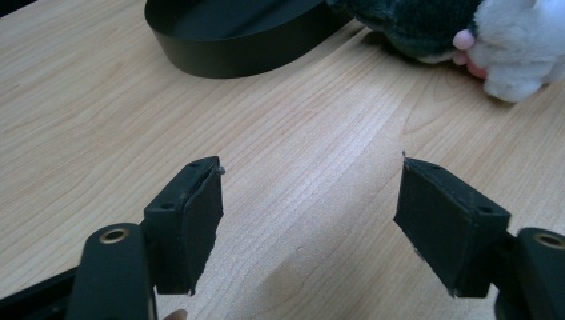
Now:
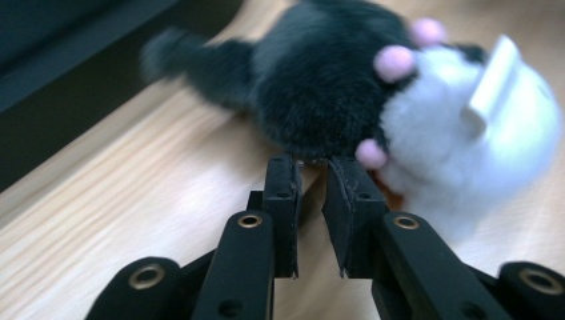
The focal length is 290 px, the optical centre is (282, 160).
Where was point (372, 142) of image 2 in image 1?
moved
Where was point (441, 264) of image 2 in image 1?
on the gripper
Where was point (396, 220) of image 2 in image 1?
on the gripper
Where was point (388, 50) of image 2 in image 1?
out of view
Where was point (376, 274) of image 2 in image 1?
on the gripper
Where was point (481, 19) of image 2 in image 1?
out of view
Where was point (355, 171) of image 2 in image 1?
on the gripper
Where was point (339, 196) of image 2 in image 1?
on the gripper
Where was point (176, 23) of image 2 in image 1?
out of view
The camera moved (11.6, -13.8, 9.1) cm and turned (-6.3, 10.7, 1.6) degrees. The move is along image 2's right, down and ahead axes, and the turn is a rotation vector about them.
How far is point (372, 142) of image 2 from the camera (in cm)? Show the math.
Same point in image 1: it moved, so can't triangulate
Depth ≈ 9.1 cm
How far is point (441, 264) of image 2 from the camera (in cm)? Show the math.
Same point in image 1: it moves with the camera, so can't triangulate
Depth ≈ 5.5 cm
